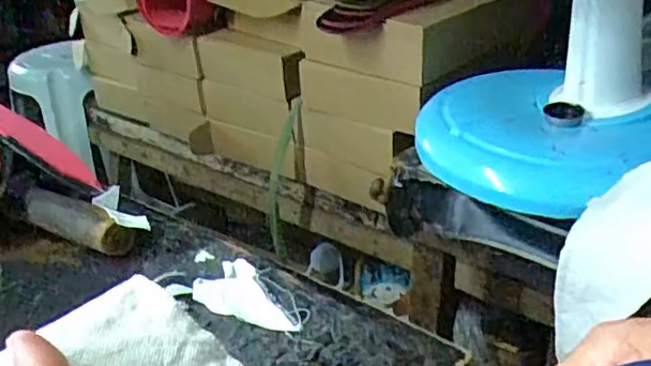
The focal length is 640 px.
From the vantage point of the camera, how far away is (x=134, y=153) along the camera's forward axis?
144.9 centimetres

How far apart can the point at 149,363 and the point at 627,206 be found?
0.457 metres

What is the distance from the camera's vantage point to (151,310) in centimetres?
21.9

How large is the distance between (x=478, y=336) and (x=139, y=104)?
0.843m

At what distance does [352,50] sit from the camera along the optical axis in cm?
83.1

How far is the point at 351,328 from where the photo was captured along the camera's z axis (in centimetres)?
34.5

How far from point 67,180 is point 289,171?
2.002 feet

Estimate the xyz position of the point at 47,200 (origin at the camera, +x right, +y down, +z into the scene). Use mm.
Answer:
(-197, 13, 453)

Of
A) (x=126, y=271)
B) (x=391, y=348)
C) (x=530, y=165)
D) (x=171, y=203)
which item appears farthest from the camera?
(x=171, y=203)

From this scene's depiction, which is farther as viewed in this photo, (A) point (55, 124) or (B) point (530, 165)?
(A) point (55, 124)

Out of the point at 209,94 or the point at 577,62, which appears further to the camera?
the point at 209,94

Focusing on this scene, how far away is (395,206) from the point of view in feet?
2.350

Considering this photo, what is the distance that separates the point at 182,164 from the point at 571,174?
900 millimetres

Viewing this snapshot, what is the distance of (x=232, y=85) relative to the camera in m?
1.046

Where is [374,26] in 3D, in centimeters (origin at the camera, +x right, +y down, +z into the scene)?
(5.9, -19.1, 77.8)

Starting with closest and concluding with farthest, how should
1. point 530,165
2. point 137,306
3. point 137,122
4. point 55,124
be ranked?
point 137,306 → point 530,165 → point 137,122 → point 55,124

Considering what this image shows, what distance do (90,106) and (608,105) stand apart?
4.004 ft

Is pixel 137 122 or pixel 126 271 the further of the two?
pixel 137 122

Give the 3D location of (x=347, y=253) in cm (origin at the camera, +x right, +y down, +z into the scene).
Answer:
(4.0, 12.7, 115.7)

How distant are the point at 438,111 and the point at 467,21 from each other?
0.438ft

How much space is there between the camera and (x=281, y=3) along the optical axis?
100.4cm

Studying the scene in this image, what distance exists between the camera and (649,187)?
53.8cm

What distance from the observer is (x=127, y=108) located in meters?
1.409
